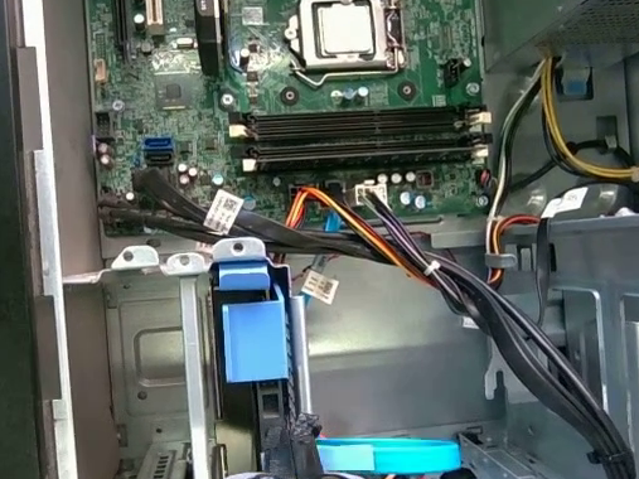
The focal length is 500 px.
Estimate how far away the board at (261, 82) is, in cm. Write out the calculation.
Physical span ≈ 24.3 cm
Endpoints: (93, 82), (480, 82)
Span in the image = 480 − 93 = 387 px
Distance = focal length × physical span ÷ span in the image = 500 × 24.3 ÷ 387 = 31.4 cm
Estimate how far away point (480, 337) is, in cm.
33.5
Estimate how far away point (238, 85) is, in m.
0.31
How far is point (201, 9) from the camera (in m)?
0.24
